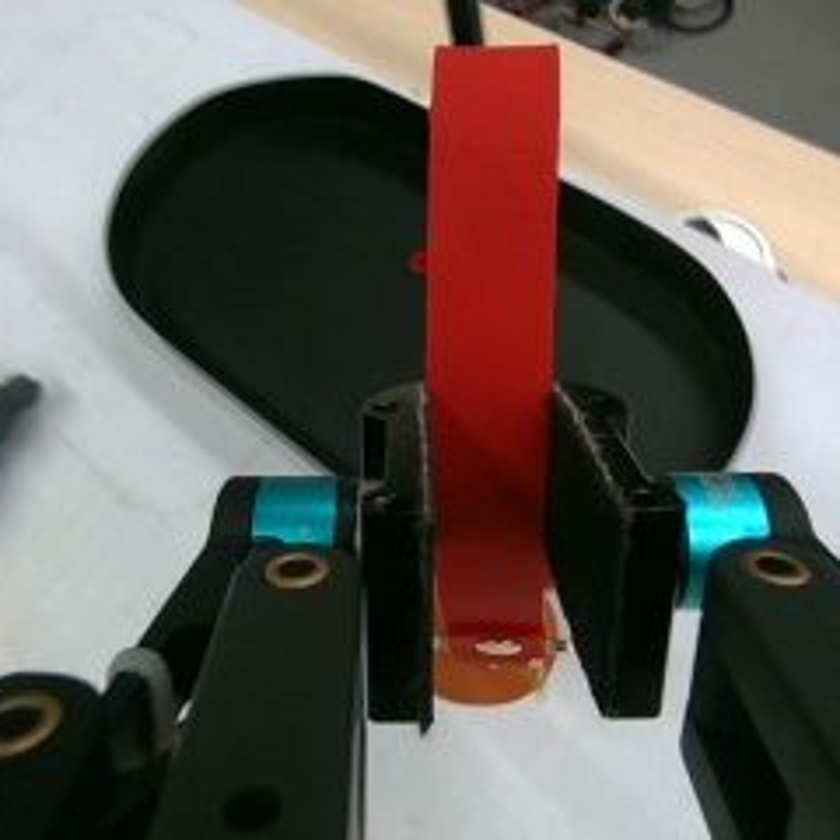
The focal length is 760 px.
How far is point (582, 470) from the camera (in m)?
0.09
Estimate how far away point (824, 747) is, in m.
0.05
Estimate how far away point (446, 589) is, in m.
0.12
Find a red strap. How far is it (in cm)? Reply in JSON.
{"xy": [495, 99], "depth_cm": 9.3}
